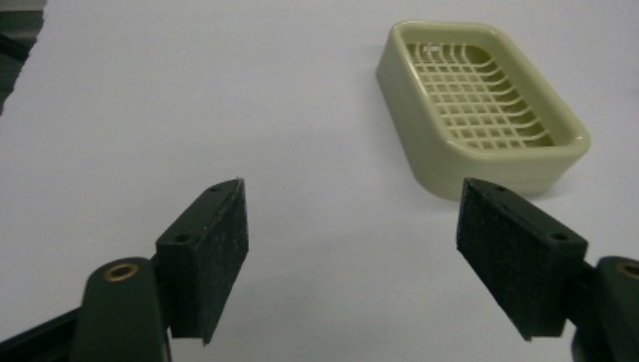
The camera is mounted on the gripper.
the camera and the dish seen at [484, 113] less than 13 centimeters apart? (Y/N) N.
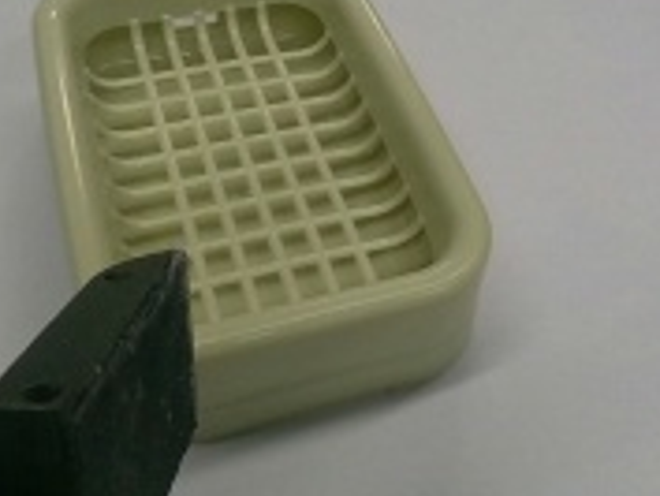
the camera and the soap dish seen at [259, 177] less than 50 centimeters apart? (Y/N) Y.
